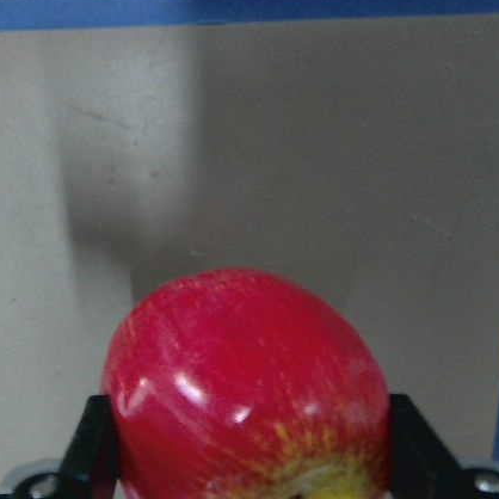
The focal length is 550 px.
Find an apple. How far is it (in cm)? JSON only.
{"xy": [247, 394], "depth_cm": 12.6}
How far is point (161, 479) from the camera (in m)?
0.129
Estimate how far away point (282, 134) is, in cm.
18.1
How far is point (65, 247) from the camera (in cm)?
19.3
